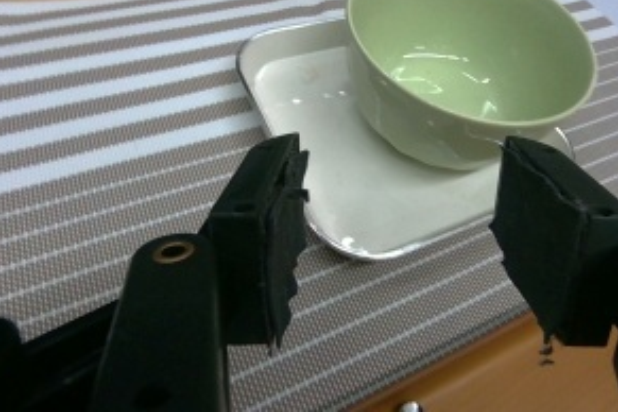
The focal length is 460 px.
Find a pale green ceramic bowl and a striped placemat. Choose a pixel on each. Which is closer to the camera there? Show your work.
Pale green ceramic bowl: at (472, 60), depth ~ 27.1 cm
Striped placemat: at (86, 126), depth ~ 22.8 cm
Compare the depths: 22.8 < 27.1
Answer: striped placemat
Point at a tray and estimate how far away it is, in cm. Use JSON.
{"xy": [387, 204], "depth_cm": 22.6}
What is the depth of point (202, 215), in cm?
20.9
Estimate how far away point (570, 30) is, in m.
0.230
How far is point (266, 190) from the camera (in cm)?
8.1
